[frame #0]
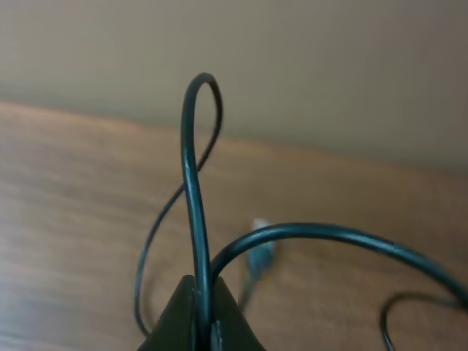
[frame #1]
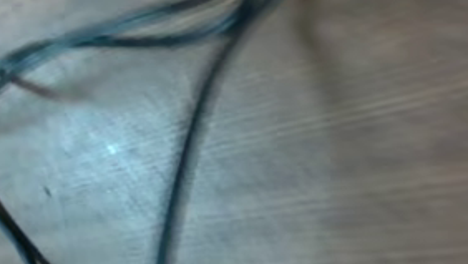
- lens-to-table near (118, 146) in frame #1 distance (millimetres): 178
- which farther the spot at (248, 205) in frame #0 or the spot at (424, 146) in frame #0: spot at (424, 146) in frame #0
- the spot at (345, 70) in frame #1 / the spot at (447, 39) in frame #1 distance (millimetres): 23
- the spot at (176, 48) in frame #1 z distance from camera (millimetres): 168
